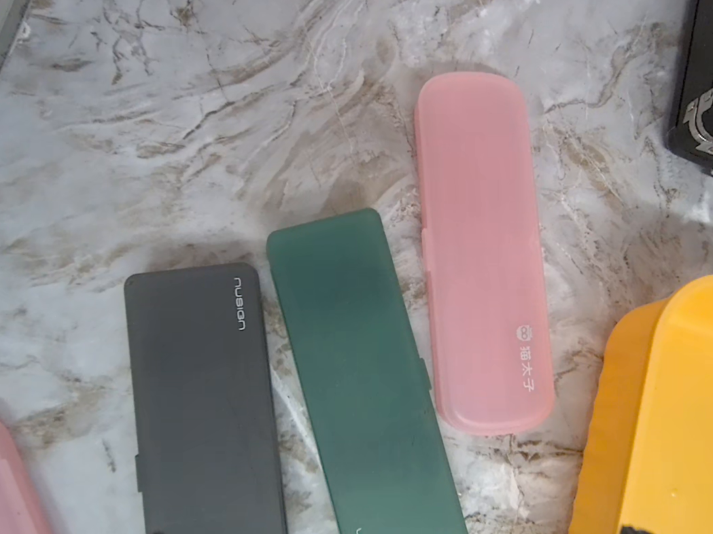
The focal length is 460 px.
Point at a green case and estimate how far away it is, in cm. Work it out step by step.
Location: (361, 369)
Edges: (310, 417), (429, 386)
Size in pixels = sqrt((429 - 310)^2 + (417 - 386)^2) = 123 px
Physical size ≈ 7.0 cm
Distance from the camera = focal length * physical size / size in pixels = 460 * 7.0 / 123 = 26.2 cm
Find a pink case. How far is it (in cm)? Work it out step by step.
Location: (493, 371)
Edges: (468, 72), (497, 434)
Size in pixels = sqrt((497 - 468)^2 + (434 - 72)^2) = 363 px
Physical size ≈ 21.7 cm
Distance from the camera = focal length * physical size / size in pixels = 460 * 21.7 / 363 = 27.5 cm
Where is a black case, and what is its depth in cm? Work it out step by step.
Location: (198, 357)
Edges: (138, 480), (279, 465)
Size in pixels = sqrt((279 - 138)^2 + (480 - 465)^2) = 142 px
Physical size ≈ 7.0 cm
Distance from the camera = focal length * physical size / size in pixels = 460 * 7.0 / 142 = 22.7 cm
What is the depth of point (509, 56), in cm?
32.7
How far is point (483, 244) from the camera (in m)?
0.291
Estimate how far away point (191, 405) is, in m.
0.240
